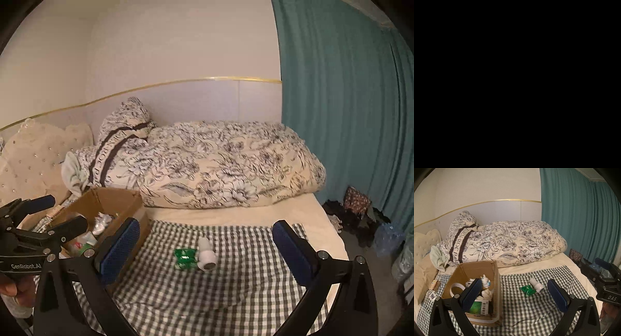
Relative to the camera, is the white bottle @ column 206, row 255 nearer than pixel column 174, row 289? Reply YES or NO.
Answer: NO.
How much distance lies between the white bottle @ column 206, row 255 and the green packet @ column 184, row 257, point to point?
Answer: 5.8 centimeters.
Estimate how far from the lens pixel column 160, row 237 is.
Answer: 45.9 centimeters.
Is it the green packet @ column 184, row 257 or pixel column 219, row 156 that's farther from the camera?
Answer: Pixel column 219, row 156.
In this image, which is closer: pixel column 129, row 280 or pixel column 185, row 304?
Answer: Pixel column 185, row 304.
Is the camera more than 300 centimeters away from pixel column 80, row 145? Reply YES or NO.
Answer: NO.
